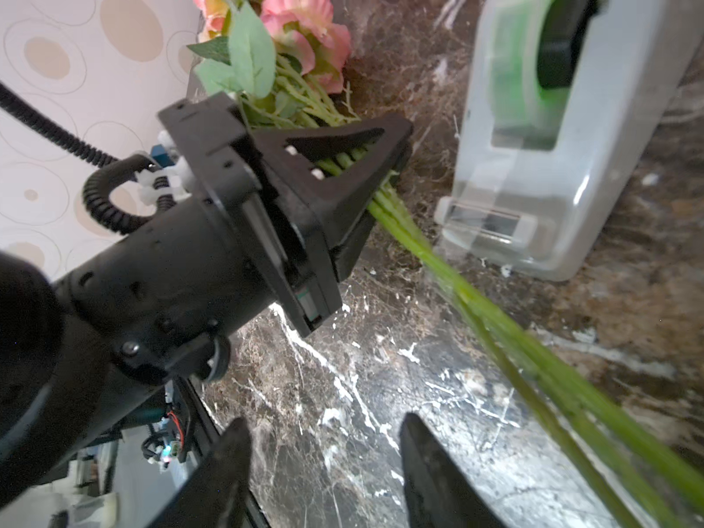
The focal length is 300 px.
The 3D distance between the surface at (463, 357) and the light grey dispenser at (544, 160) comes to 9.1 cm.
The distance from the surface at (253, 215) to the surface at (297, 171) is 3.8 cm.
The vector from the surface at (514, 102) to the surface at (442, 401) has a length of 13.2 cm.
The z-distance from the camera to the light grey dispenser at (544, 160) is 11.5 cm.
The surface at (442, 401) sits 16.1 cm from the camera.
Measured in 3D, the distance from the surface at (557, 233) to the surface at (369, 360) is 12.4 cm.
